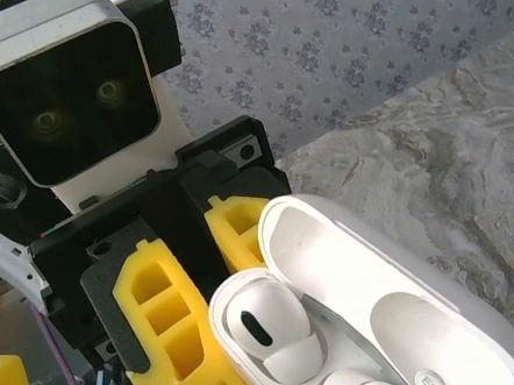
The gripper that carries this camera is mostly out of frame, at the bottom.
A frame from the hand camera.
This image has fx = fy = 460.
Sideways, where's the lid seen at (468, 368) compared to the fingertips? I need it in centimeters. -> Best guess: 3.5 cm right.
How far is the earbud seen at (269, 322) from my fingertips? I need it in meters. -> 0.014 m, roughly.
